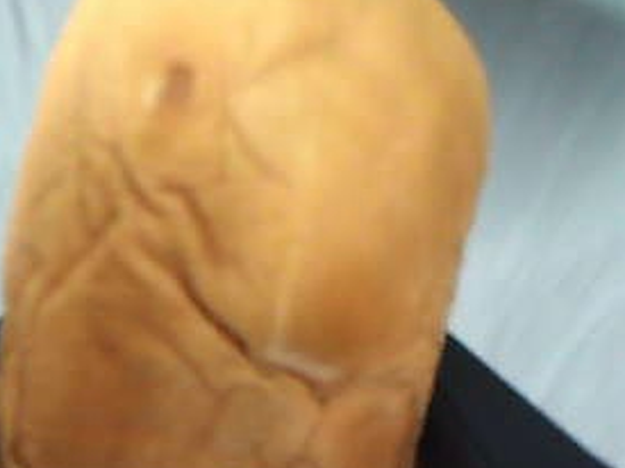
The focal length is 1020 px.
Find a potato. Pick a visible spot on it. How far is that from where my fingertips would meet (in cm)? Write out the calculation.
Where the fingertips would meet: at (203, 340), depth ~ 12.3 cm
Potato: at (235, 289), depth ~ 8.6 cm
Ahead = object depth - fingertip depth = 8.6 - 12.3 = -3.7 cm
Right of the fingertips ~ 0.2 cm
Down from the fingertips ~ -1.3 cm
Total distance = sqrt(ahead**2 + right**2 + down**2) = sqrt((-3.7)**2 + 0.2**2 + (-1.3)**2) = 3.9 cm
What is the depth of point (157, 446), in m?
0.087
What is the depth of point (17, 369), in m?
0.092
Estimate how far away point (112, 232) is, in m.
0.087
